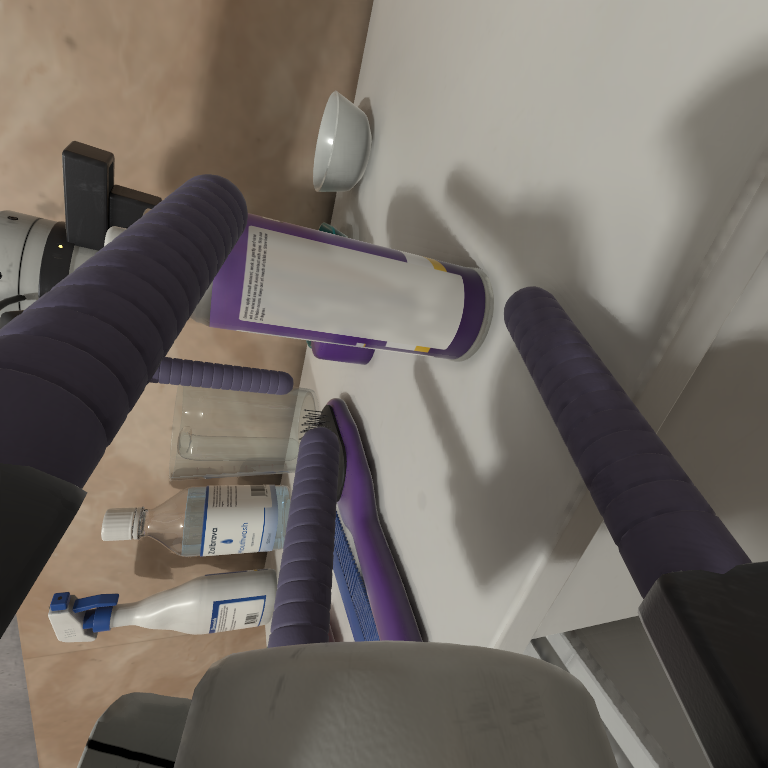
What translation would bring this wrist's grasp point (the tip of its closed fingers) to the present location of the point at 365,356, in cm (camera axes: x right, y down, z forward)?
(-0.6, -0.2, 17.4)

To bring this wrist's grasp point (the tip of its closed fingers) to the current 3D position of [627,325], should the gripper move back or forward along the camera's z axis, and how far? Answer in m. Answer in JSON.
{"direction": "back", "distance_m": 0.018}

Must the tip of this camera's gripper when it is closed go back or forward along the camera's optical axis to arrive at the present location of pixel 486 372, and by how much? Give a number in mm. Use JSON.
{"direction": "forward", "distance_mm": 43}

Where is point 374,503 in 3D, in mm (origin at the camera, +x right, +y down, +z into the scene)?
(-7, 83, 275)

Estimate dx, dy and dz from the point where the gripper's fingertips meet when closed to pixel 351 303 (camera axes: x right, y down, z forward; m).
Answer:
(-0.004, -0.012, 0.017)

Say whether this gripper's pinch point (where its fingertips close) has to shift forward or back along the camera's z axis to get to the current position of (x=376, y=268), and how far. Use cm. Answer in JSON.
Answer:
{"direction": "forward", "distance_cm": 2.0}

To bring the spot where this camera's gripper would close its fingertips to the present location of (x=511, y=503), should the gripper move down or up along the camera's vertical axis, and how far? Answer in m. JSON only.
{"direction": "down", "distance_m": 0.068}

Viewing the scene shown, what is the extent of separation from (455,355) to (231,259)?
0.108 meters

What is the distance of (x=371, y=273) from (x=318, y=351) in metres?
0.154

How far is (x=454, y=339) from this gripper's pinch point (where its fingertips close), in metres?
0.059

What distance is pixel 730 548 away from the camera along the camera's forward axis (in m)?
0.060

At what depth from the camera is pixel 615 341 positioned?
12.5 centimetres

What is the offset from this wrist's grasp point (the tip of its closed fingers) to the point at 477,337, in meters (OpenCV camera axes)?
(0.052, -0.002, 0.045)

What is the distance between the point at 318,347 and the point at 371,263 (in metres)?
0.152

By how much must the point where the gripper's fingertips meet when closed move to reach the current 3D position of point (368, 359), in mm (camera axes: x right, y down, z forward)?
(-4, 0, 177)

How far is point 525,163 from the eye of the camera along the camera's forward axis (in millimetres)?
171

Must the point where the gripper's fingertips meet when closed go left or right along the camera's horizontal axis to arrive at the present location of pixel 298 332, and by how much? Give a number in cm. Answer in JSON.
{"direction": "left", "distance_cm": 2.7}

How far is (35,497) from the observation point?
36mm

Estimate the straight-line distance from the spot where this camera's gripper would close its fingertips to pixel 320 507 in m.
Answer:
0.064

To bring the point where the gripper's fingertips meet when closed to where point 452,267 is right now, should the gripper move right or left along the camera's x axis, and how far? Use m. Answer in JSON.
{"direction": "right", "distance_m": 0.040}
